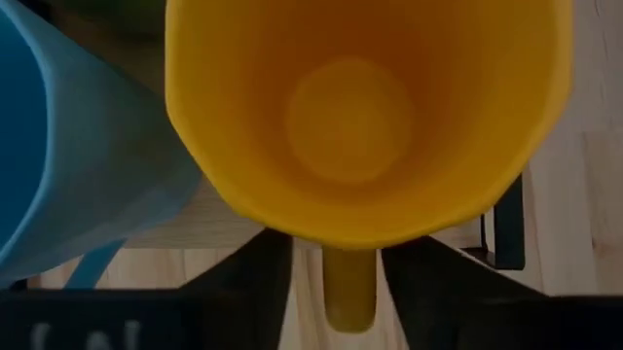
estimated depth of the spot at (556, 187) - 29.0 centimetres
camera depth of the spot at (193, 219) - 16.7 centimetres
more distant of the spot at (147, 79) / the orange mug at (360, 126) - the spot at (147, 79)
deeper of the spot at (128, 105) and the spot at (560, 289) - the spot at (560, 289)
distance between the spot at (193, 219) and the orange mug at (360, 126) - 10.2 centimetres
